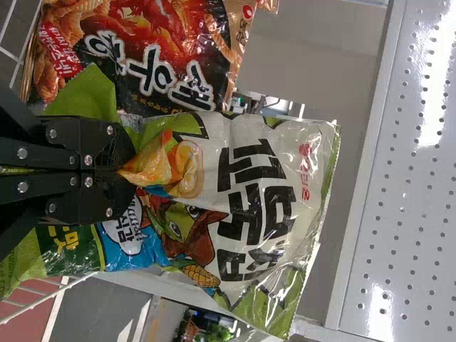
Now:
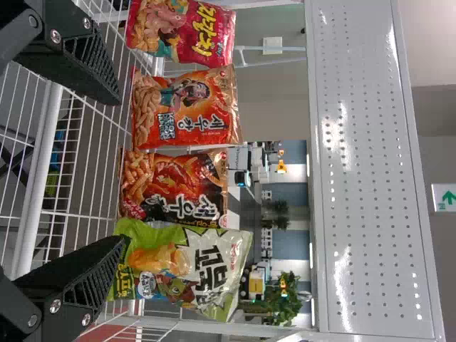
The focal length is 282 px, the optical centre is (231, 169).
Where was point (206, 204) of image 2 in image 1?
[198, 82]
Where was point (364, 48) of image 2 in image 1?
out of view
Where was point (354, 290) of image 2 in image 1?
[390, 277]
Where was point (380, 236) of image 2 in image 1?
[449, 208]
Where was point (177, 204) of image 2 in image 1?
[144, 64]
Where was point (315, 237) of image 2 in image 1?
[354, 187]
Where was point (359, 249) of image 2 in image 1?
[413, 219]
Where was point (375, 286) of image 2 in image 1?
[421, 279]
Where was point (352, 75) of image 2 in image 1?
out of view
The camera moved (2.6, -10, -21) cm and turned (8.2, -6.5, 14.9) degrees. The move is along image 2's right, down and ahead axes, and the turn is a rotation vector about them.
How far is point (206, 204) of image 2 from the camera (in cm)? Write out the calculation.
Match in image 1: (198, 82)
Lens distortion: small
Corrected for the turn = (198, 82) rotated by (-8.2, 6.5, -14.9) degrees = (215, 132)
Shift in y = 132 − 204 = -72 px
Pixels from centre = 132 − 169 = -37 px
Depth = (focal length × move down − pixels from centre × move ahead) ÷ shift = (282 × (-10) − (-37) × (-21)) ÷ (-72) = (-2820 − 777) ÷ (-72) = -3597 ÷ (-72) = 50.0 cm
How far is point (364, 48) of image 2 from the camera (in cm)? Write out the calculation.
Match in image 1: out of view, so can't triangulate
Estimated depth ≈ 57.4 cm
